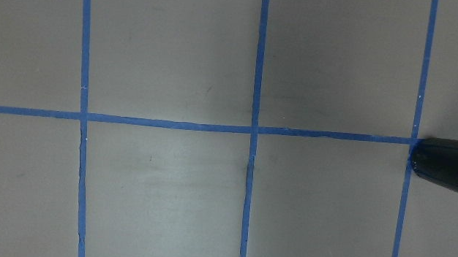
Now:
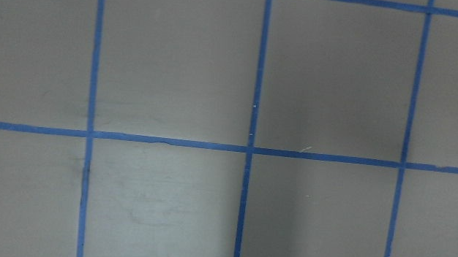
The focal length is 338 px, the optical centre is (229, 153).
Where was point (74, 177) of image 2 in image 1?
[238, 174]
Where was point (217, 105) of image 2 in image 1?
[382, 96]
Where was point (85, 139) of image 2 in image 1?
[249, 135]
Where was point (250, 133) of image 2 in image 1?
[414, 125]
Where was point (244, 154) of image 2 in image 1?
[407, 146]
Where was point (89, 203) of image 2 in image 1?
[253, 199]
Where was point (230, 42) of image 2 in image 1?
[398, 31]
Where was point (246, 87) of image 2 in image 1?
[411, 77]
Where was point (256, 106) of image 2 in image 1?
[421, 96]
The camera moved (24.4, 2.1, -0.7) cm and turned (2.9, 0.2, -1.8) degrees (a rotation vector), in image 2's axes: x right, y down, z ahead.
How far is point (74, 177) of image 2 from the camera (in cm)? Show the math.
Same point in image 1: (238, 174)
Lens distortion: small
Corrected for the turn = (238, 174) rotated by (-2.9, -0.2, 1.8) degrees = (236, 191)
Parallax in x = 236 - 74 = 162 px
Pixels from centre = 236 - 229 = 7 px
Depth = (focal length * move right - pixels from centre * move ahead) / parallax = (338 * 24.4 - 7 * (-0.7)) / 162 = (8247.2 - (-4.9)) / 162 = 8252.1 / 162 = 50.9 cm
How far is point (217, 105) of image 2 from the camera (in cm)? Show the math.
Same point in image 1: (382, 96)
Lens distortion: small
Corrected for the turn = (382, 96) rotated by (-2.9, -0.2, 1.8) degrees = (381, 118)
Parallax in x = 381 - 217 = 164 px
Pixels from centre = 381 - 229 = 152 px
Depth = (focal length * move right - pixels from centre * move ahead) / parallax = (338 * 24.4 - 152 * (-0.7)) / 164 = (8247.2 - (-106.4)) / 164 = 8353.6 / 164 = 50.9 cm
